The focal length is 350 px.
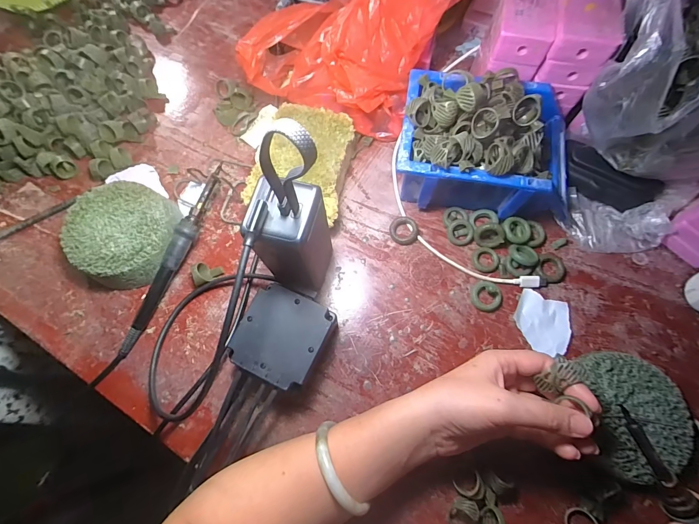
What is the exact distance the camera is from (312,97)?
1.387 ft

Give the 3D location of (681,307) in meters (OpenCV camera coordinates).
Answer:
(0.353, 0.049, 0.370)

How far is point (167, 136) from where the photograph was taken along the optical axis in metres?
0.440

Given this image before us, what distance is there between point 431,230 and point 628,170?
0.658 ft

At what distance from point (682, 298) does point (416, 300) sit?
0.929 feet

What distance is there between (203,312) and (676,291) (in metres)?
0.504

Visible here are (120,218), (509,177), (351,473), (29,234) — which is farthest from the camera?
(29,234)

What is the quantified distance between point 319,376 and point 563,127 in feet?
1.232

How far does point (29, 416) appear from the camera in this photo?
516mm

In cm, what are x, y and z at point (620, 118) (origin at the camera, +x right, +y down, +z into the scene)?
(22.9, -12.1, 29.4)

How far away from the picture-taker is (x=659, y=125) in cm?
28.2

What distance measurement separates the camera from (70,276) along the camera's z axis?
1.247 feet

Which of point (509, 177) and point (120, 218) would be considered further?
point (120, 218)

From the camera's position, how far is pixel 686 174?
347mm

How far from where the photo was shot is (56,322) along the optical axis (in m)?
0.364

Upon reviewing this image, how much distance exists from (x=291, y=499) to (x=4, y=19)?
2.465 feet

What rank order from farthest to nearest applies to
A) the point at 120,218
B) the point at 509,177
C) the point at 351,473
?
the point at 120,218, the point at 509,177, the point at 351,473

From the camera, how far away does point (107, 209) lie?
354mm

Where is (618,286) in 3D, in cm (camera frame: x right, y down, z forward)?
(29.0, 2.7, 37.4)

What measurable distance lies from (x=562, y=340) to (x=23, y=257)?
1.926ft

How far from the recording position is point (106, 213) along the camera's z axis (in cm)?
35.3

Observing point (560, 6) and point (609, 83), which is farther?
point (560, 6)

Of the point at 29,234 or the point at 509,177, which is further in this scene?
the point at 29,234
